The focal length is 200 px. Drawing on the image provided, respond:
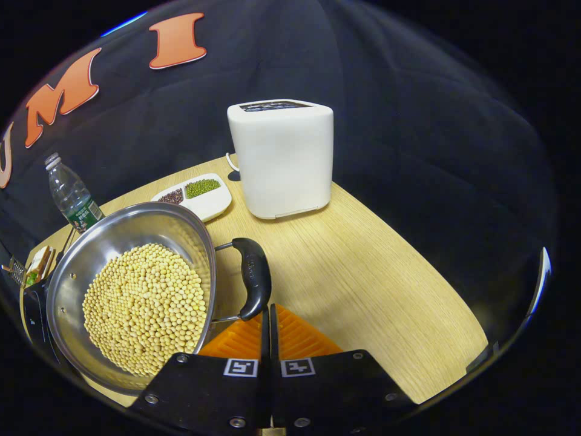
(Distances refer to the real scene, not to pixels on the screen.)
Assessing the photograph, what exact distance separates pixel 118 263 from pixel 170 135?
0.413 m

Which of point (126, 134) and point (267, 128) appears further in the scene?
point (126, 134)

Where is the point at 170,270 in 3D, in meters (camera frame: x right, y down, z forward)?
(-0.143, 0.072, 0.194)

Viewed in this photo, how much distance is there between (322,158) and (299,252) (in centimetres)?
12.4

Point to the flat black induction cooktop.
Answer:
(35, 312)

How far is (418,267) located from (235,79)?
24.63 inches

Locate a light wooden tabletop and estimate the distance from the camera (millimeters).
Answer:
[362,266], 201 millimeters

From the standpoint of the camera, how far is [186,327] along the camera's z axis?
140mm

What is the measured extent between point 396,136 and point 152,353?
2.445 ft

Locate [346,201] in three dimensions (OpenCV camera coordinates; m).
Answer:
(0.088, -0.030, 0.294)

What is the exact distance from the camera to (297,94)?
0.487m

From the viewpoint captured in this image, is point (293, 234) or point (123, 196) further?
point (123, 196)

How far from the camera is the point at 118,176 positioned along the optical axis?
388 mm

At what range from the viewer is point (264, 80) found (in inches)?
16.85

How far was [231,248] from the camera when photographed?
0.227 meters

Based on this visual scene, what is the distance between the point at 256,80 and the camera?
422mm

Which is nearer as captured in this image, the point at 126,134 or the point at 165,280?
the point at 165,280

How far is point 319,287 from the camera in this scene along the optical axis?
0.606ft

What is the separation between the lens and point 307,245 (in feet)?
0.752
